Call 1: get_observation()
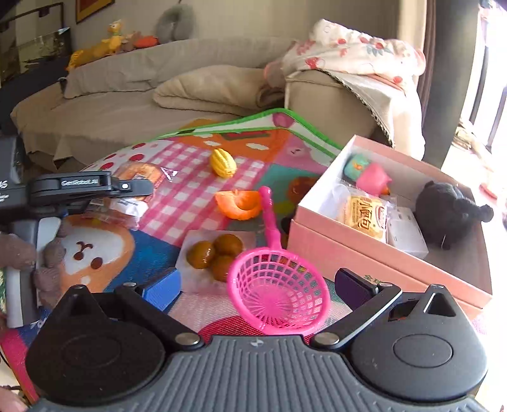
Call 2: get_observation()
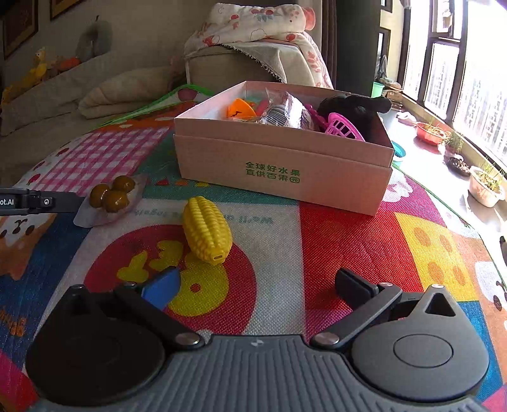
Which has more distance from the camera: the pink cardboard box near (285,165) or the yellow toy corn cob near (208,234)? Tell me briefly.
The pink cardboard box is further away.

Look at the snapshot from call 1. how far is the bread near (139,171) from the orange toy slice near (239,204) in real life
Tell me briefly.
Looks like 0.133 m.

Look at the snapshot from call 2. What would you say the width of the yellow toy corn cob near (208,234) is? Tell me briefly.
Best guess: 0.031 m.

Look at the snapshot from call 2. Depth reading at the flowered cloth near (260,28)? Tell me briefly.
Close to 0.419 m.

